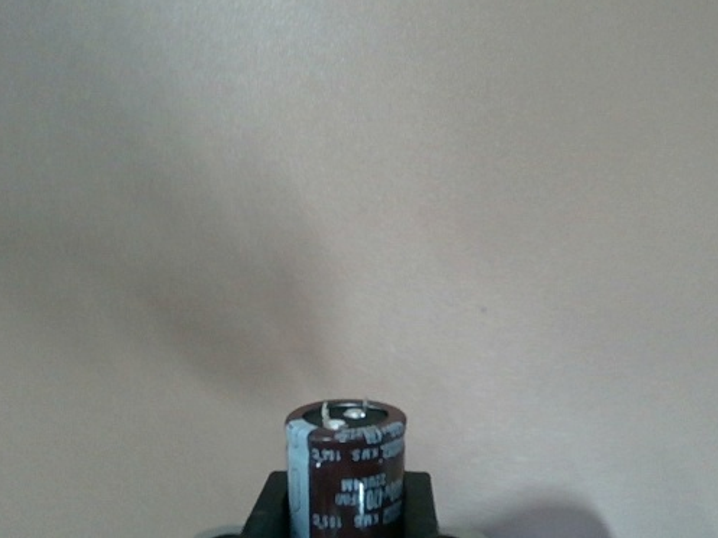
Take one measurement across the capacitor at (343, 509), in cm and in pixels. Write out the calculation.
Real span ≈ 2.7 cm
Opposite edges: (289, 509), (402, 509)
Span in pixels = 402 - 289 = 113 px
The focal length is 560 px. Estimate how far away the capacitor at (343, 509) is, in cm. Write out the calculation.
Depth = focal length · real span / span in pixels = 560 · 2.7 / 113 = 13.4 cm
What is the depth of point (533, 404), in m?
0.234
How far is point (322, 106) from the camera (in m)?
0.204
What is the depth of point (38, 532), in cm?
21.5
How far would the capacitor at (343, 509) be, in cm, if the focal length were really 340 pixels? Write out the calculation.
Depth = focal length · real span / span in pixels = 340 · 2.7 / 113 = 8.1 cm
